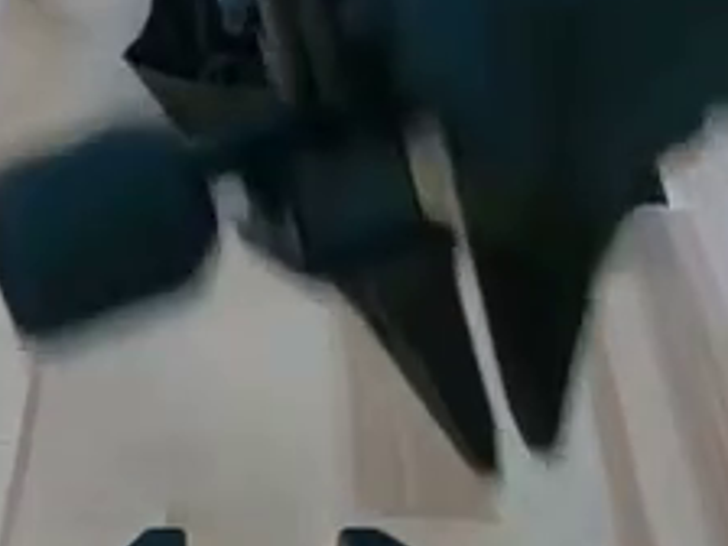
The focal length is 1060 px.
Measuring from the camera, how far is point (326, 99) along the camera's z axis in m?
0.200

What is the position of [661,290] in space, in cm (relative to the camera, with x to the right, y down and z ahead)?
(9.6, 0.7, 37.4)

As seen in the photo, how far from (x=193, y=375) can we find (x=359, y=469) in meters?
0.057

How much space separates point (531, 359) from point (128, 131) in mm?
103

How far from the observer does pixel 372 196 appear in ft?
0.657

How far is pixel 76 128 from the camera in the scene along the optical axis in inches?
15.30

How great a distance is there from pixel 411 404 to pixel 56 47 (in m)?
0.216

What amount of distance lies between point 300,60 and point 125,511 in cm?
13.7

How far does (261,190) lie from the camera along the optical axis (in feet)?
0.667

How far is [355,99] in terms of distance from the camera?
19.8cm

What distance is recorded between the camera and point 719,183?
1.381 ft

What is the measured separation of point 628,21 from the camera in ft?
0.493

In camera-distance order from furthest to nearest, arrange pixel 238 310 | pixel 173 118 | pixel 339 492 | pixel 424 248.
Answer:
pixel 173 118
pixel 238 310
pixel 339 492
pixel 424 248

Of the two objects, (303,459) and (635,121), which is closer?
(635,121)

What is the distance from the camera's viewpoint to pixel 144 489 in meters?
0.281

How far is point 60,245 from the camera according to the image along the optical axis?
17.4cm

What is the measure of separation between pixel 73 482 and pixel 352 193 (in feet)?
0.432

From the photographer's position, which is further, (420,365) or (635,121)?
(420,365)

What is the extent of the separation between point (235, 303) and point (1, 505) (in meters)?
0.103

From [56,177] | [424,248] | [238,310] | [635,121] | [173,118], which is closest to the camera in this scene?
[635,121]

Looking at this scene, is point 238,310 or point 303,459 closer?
point 303,459

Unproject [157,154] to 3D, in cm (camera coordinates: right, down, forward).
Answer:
(-3.6, -2.0, 18.3)

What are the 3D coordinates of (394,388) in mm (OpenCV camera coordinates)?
(8, 35, 323)
